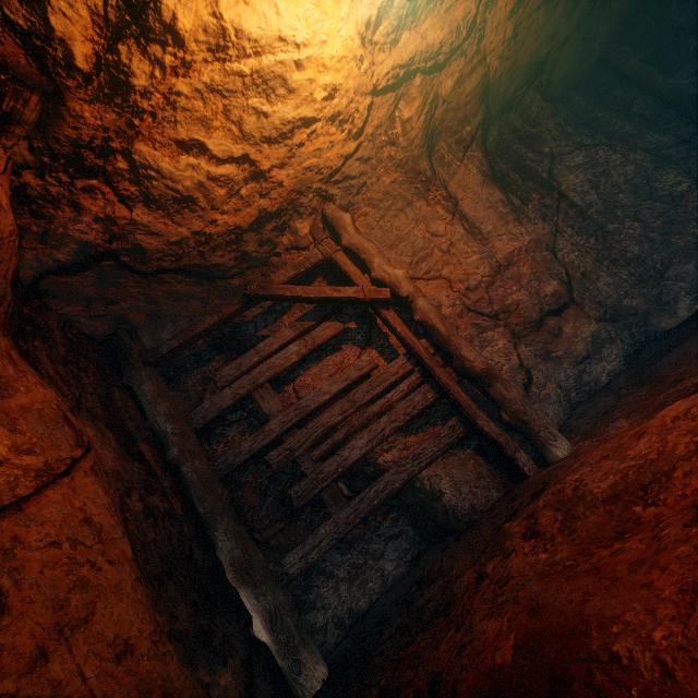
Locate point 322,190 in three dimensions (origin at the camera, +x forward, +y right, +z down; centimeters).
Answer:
(503, -39, -229)

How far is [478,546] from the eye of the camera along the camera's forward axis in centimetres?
314

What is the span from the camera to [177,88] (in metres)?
2.93

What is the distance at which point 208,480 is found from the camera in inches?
154

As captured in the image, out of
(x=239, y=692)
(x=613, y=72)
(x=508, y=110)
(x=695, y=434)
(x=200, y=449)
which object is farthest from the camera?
(x=613, y=72)

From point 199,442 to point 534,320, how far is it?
5195mm

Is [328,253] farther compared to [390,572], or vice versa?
[328,253]

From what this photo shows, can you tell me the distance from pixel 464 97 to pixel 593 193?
9.88 ft

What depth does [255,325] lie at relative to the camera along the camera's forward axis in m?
5.53

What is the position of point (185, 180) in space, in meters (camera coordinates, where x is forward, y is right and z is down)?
(3.58, -1.67, -1.73)

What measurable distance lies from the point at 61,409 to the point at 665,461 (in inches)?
158

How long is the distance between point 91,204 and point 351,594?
5.05m

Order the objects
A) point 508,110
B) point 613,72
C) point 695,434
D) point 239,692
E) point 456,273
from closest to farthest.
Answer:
point 695,434 < point 239,692 < point 456,273 < point 508,110 < point 613,72

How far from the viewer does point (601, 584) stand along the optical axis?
1511mm

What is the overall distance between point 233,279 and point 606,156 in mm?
7003

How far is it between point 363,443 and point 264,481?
135 cm

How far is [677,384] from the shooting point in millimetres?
3504

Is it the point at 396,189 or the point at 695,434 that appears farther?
the point at 396,189

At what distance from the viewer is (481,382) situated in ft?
13.8

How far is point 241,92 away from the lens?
3262 millimetres

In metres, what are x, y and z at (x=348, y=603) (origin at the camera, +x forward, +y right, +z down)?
(4.16, -0.01, 3.04)

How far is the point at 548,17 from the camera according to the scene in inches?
205
